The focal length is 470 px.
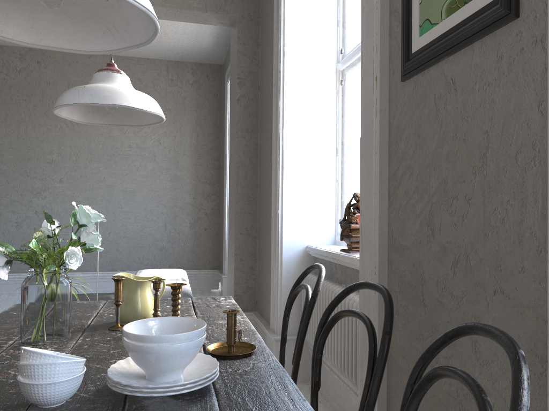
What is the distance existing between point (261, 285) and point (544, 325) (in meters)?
3.00

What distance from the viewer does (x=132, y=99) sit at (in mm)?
1579

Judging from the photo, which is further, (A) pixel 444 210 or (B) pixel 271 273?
(B) pixel 271 273

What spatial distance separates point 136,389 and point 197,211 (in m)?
6.04

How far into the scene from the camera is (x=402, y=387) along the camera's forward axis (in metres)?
1.50

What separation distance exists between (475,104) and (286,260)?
83.2 inches

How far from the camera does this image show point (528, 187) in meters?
0.99

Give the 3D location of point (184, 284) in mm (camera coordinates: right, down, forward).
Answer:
(-354, 254, 1525)

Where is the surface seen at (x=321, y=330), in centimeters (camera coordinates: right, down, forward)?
(8, 40, 151)

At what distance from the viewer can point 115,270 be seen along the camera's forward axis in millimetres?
6571

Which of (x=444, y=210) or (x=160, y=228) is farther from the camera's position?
(x=160, y=228)

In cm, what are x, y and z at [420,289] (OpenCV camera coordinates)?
(37, 25, 140)

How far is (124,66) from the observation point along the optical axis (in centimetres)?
664

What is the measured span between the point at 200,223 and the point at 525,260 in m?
6.17

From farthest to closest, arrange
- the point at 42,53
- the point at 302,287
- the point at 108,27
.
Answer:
the point at 42,53, the point at 302,287, the point at 108,27

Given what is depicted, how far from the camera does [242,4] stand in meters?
4.00

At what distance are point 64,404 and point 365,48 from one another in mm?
1459

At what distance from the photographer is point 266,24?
12.4 feet

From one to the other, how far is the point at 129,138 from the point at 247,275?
362 cm

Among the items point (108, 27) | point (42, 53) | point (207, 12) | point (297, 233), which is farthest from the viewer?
point (42, 53)

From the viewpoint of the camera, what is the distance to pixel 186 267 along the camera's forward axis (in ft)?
22.4

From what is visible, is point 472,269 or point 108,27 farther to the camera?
point 472,269

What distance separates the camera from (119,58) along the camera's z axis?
6.62 meters
